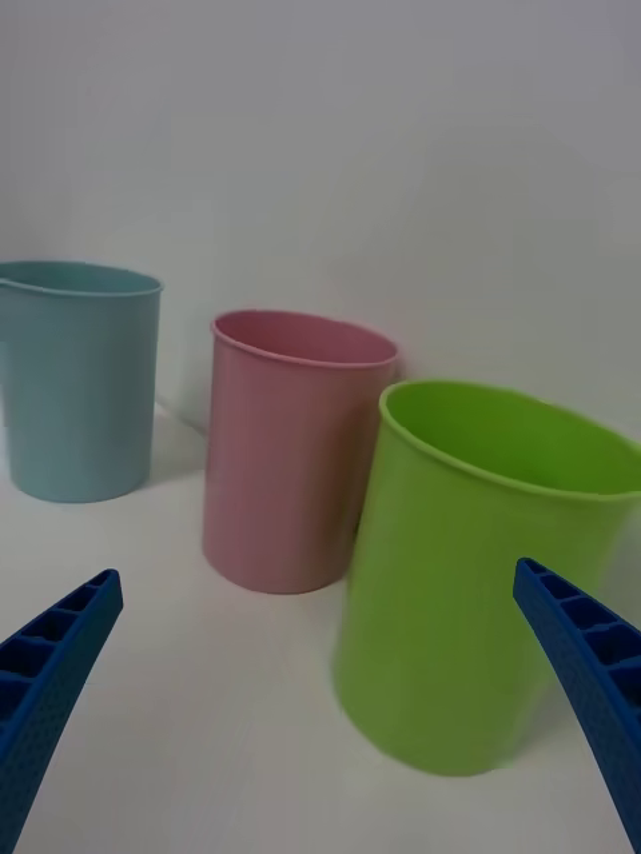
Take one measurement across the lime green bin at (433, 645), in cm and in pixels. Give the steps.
True size ≈ 26.4 cm
Edges: (451, 774), (520, 393)
Size in pixels = √((520 − 451)² + (774 − 393)²) = 387 px
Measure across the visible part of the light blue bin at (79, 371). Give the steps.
True size ≈ 26.3 cm
Edges: (80, 263), (80, 501)
Size in pixels = 501 − 263 = 238 px
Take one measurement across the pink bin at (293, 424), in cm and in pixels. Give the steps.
True size ≈ 26.6 cm
Edges: (294, 592), (305, 314)
Size in pixels = √((305 − 294)² + (592 − 314)²) = 278 px
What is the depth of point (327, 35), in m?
0.473
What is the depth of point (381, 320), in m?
0.499
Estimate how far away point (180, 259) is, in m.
0.695
